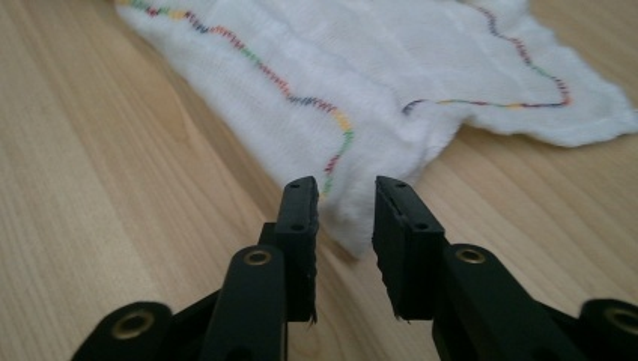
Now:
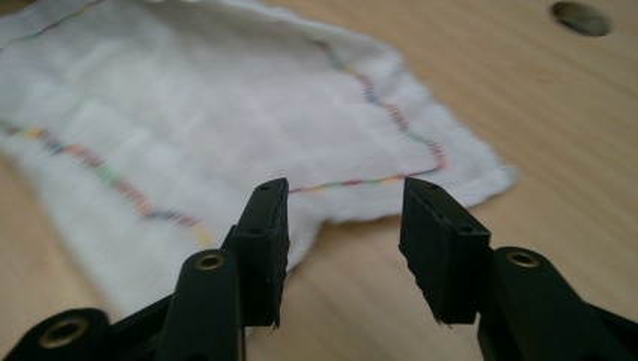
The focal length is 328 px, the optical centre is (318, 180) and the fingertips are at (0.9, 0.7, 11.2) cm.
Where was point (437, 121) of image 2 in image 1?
[563, 60]
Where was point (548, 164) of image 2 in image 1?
out of view
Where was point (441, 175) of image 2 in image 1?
[566, 110]
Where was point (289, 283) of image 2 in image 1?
[418, 186]
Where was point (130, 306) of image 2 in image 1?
[290, 174]
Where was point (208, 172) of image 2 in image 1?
[341, 66]
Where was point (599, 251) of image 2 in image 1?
out of view
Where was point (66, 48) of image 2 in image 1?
out of view
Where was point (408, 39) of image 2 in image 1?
out of view
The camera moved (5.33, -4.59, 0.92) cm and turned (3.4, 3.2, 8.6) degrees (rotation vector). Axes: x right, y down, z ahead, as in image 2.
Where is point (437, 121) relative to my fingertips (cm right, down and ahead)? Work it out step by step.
In image 1: (563, 60)
Lens distortion: small
Corrected for the turn = (563, 60) rotated by (-3.4, -3.2, -8.6) degrees = (513, 54)
Disparity in x = 513 − 437 = 76 px
Pixels from centre = 513 − 318 = 195 px
Depth = (focal length × move right − pixels from centre × move ahead) / disparity = (328 × 5.33 − 195 × 0.92) / 76 = (1748.24 − 179.4) / 76 = 1568.84 / 76 = 20.6 cm
Right of the camera = (x − centre x) × depth / focal length = (437 − 318) × 20.6 / 328 = 7.5 cm
Down from the camera = (y − centre y) × depth / focal length = (121 − 180) × 20.6 / 328 = -3.7 cm
Offset = (right, down, depth) − fingertips = (7.5, -3.7, 20.6) − (0.9, 0.7, 11.2) = (6.6, -4.4, 9.4) cm
Would the fingertips close on that exact spot? no
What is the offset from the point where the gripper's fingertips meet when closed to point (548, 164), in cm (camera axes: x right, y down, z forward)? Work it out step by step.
In image 1: out of view, so can't triangulate
Estimated depth ≈ 19.2 cm
Right of the camera = (x − centre x) × depth / focal length = (548 − 318) × 19.2 / 328 = 13.5 cm
Down from the camera = (y − centre y) × depth / focal length = (164 − 180) × 19.2 / 328 = -0.9 cm
Offset = (right, down, depth) − fingertips = (13.5, -0.9, 19.2) − (0.9, 0.7, 11.2) = (12.6, -1.6, 8.0) cm
Would the fingertips close on that exact spot? no
